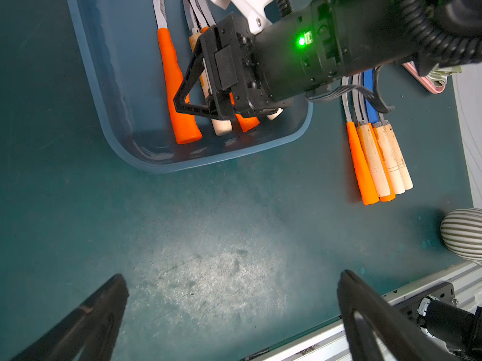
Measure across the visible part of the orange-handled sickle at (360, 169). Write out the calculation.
Actual size ≈ 13.9 cm
Edges: (346, 127), (372, 203)
Apparent size = sqrt((372 - 346)^2 + (203 - 127)^2) = 80 px
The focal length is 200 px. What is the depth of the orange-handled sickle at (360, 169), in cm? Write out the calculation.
Depth = focal length * actual size / apparent size = 200 * 13.9 / 80 = 34.8 cm
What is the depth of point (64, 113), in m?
0.231
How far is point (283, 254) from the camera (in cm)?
31.9
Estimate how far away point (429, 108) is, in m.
0.481
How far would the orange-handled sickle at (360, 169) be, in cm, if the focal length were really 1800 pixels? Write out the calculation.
Depth = focal length * actual size / apparent size = 1800 * 13.9 / 80 = 312.8 cm
